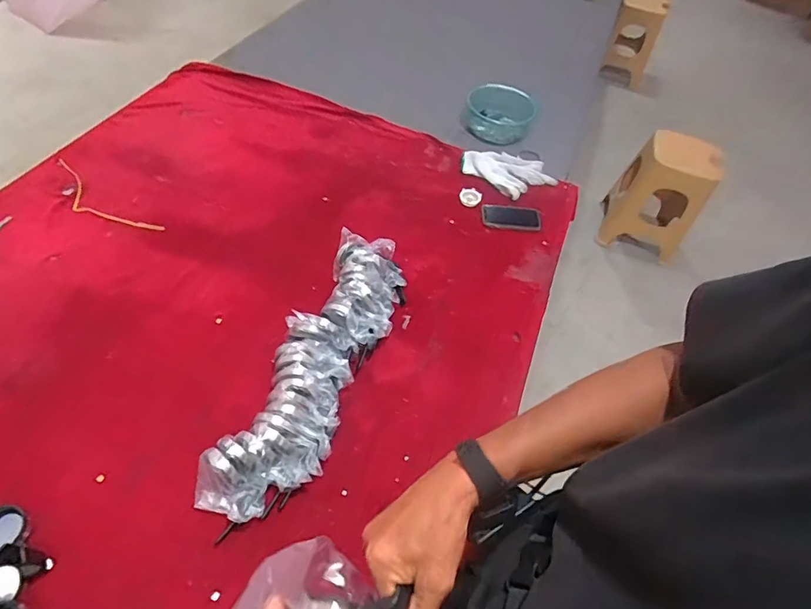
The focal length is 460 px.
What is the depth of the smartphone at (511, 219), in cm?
116.7
